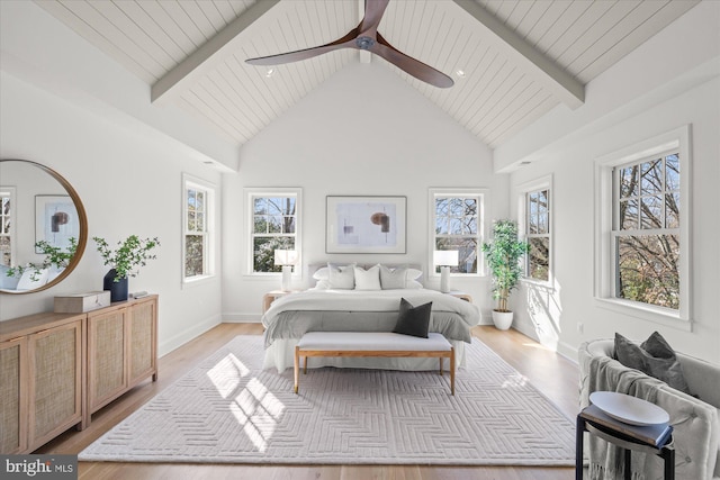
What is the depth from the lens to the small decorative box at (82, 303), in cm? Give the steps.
Opposite edges: (53, 306), (110, 299)
True size across the view ≈ 41.6 cm
Apparent size = √((110 − 53)² + (306 − 299)²) = 57 px
Focal length ≈ 350 px
Depth = focal length × true size ÷ apparent size = 350 × 41.6 ÷ 57 = 255.4 cm
